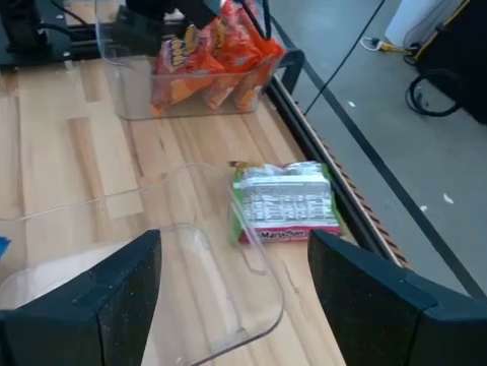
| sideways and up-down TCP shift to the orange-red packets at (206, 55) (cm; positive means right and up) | [-1.3, +6.3] |
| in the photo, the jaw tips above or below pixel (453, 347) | above |
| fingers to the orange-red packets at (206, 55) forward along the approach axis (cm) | 40.6 |
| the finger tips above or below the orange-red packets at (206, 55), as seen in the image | below |
